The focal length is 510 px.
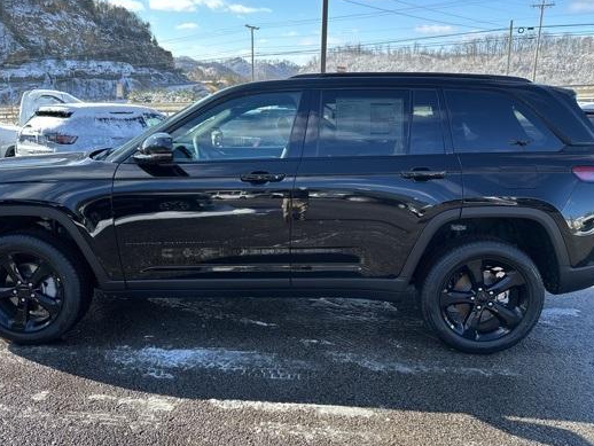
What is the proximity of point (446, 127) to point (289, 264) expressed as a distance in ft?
4.57

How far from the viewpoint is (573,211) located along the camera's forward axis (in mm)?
3376

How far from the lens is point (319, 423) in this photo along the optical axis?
2.76 meters

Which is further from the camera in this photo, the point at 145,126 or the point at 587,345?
the point at 145,126

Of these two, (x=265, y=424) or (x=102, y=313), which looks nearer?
(x=265, y=424)

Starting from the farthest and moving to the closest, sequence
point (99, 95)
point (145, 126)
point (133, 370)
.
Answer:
point (99, 95)
point (145, 126)
point (133, 370)

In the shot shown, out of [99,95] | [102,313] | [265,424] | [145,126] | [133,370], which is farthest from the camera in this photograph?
[99,95]

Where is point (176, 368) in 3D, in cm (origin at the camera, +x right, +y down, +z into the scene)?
(-79, 95, 328)

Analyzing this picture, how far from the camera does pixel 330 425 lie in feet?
8.99

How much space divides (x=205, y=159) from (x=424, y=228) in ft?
4.96

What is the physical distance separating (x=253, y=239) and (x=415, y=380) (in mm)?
1367

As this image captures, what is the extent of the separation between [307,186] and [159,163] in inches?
38.1

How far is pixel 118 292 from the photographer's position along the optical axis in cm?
348

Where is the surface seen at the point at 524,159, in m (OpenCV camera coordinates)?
(1.49, -0.41, 3.38)

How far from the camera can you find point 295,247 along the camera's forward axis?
338 centimetres

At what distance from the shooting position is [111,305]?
4262 mm

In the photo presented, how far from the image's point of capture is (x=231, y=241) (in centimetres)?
335

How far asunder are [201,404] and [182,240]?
3.45 feet

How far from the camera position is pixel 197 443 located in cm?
257

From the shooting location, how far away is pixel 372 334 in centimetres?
384

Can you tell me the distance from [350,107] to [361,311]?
1755 mm

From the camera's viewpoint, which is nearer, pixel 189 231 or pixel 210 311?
pixel 189 231

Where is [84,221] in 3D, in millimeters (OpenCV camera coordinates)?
(-1406, -8, 3299)
